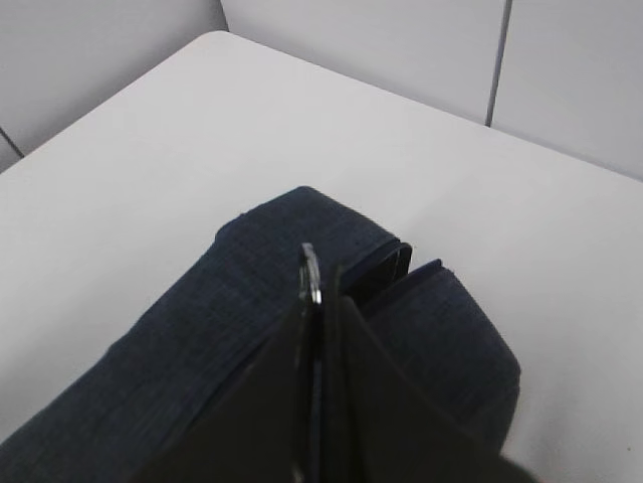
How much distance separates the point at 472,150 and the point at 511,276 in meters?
0.141

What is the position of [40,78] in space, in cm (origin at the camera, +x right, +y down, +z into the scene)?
(-31.2, -15.9, 54.9)

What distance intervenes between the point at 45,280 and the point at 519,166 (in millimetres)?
439

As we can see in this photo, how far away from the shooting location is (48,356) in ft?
1.311

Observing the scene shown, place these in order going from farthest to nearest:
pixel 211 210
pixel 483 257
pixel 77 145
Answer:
1. pixel 77 145
2. pixel 211 210
3. pixel 483 257

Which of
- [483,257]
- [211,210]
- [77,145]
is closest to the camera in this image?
[483,257]

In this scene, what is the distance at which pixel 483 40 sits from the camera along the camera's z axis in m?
0.429

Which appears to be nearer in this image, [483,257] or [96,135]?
[483,257]

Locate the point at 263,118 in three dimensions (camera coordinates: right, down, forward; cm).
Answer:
(-6.7, -11.6, 54.7)

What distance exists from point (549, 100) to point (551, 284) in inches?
6.30

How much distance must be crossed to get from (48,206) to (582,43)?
1.675ft

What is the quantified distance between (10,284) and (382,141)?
14.67 inches

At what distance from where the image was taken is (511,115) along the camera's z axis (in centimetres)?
45.6

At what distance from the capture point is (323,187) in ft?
1.533

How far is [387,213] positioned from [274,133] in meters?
0.168

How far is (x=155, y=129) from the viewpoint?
1.855ft

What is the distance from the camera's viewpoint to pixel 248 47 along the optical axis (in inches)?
25.40

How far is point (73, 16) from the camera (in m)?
0.544

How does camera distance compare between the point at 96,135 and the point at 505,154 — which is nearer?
the point at 505,154

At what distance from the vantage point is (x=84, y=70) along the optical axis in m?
0.586

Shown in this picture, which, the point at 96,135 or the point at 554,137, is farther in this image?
the point at 96,135

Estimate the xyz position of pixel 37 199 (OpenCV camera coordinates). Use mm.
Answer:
(-300, -25, 521)

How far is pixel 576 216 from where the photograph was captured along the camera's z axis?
1.313 ft
